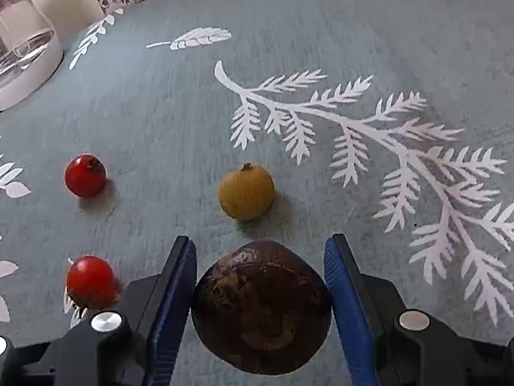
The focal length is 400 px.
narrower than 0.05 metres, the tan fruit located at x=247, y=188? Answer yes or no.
Yes
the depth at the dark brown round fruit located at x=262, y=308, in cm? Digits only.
9.9
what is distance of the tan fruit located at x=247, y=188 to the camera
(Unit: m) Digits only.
0.192
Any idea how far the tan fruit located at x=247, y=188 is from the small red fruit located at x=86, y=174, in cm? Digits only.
12.5
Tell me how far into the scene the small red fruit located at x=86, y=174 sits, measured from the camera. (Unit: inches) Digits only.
9.8
